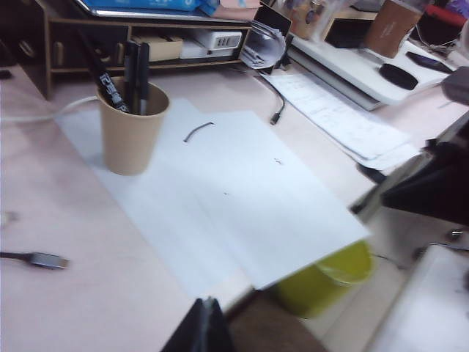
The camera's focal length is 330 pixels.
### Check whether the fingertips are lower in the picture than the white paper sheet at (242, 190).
yes

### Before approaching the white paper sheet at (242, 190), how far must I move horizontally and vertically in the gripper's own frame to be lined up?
right 9 mm, down 152 mm

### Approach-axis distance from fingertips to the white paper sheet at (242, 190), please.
316 mm

